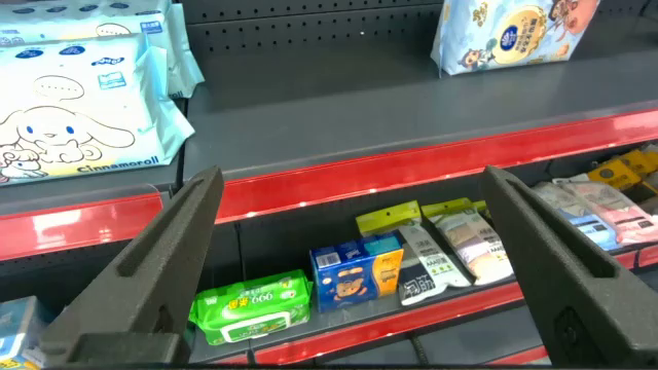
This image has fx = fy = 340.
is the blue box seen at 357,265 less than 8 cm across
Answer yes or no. No
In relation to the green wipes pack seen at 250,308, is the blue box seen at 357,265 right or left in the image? Right
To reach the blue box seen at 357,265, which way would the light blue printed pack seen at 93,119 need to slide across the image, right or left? Right
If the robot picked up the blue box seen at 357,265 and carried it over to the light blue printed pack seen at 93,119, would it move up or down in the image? Up
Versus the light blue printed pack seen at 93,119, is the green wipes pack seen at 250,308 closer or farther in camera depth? Farther
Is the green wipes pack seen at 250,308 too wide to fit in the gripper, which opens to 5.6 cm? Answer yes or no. Yes
